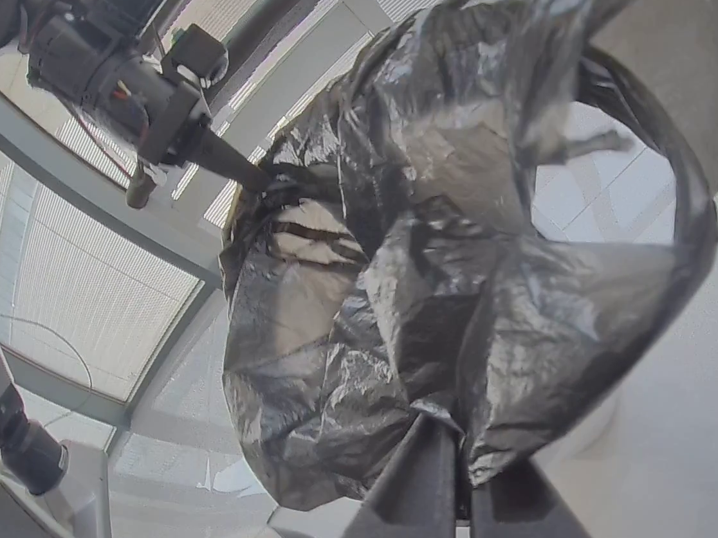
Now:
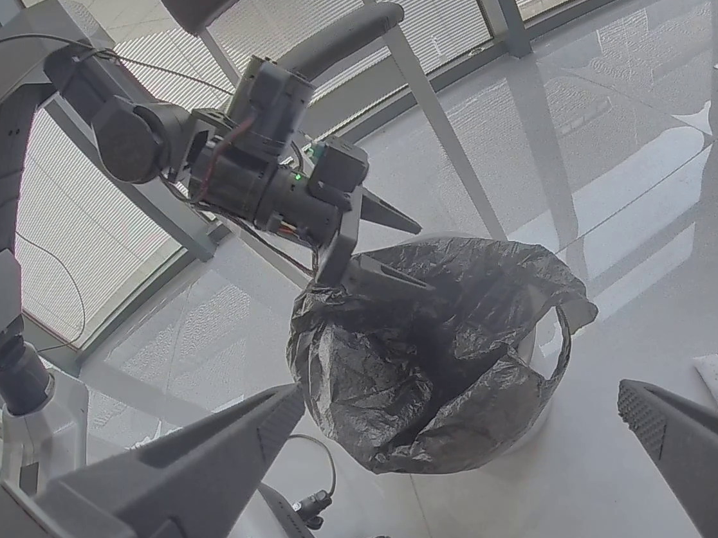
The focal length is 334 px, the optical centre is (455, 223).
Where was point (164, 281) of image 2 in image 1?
[189, 318]
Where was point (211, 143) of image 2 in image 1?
moved
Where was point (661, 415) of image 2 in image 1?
on the gripper
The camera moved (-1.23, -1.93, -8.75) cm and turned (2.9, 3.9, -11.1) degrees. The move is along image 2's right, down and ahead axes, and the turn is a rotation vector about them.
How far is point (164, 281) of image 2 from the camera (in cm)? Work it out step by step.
Match in image 1: (189, 318)
Lens distortion: too large to triangulate
Depth by eye ≈ 119.5 cm
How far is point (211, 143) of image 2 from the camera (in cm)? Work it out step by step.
Match in image 1: it moved, so can't triangulate
Depth by eye ≈ 21.7 cm
